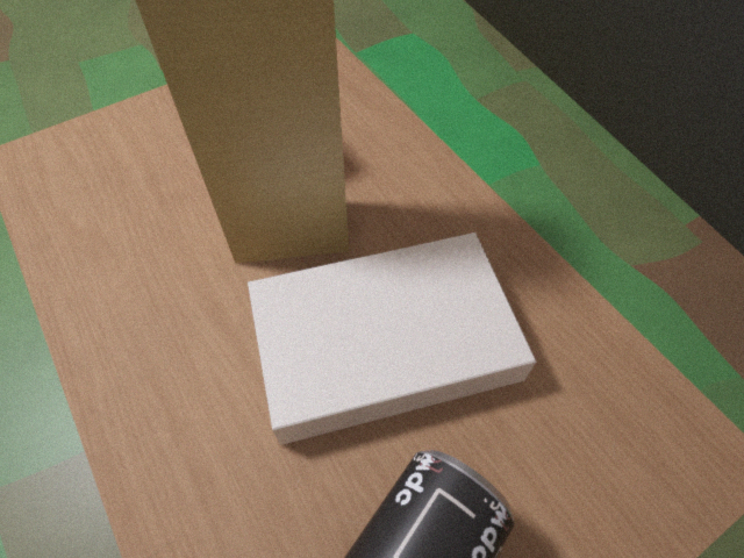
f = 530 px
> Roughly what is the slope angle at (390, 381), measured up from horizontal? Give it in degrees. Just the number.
0
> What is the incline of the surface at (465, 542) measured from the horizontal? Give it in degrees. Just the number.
25
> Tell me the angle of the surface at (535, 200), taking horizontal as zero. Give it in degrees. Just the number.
0
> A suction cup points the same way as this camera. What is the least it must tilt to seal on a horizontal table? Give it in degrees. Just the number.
33
